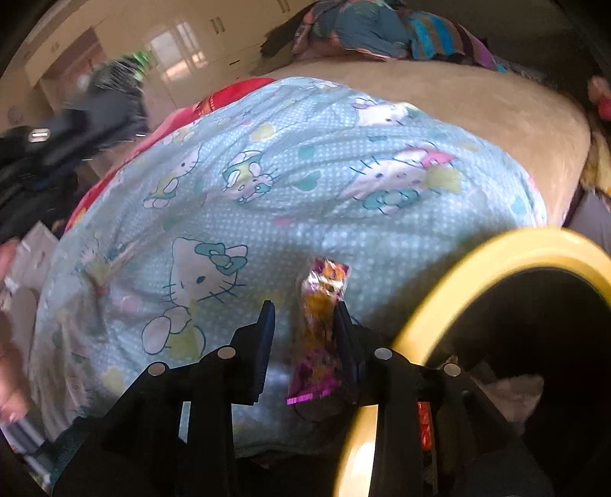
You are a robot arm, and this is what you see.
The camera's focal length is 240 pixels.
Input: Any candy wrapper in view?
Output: Yes.
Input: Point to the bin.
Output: x=477, y=275
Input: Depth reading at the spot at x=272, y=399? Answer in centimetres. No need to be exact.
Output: 12
